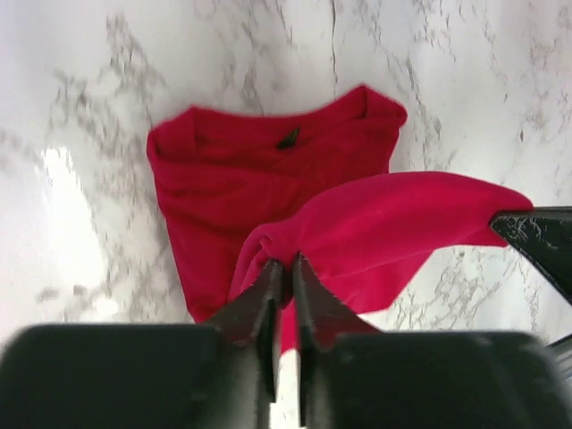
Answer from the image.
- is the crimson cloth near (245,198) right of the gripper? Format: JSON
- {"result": false}
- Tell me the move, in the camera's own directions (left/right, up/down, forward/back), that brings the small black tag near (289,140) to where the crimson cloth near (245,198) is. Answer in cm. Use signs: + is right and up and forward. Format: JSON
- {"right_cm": -3, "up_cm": -5, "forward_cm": -1}
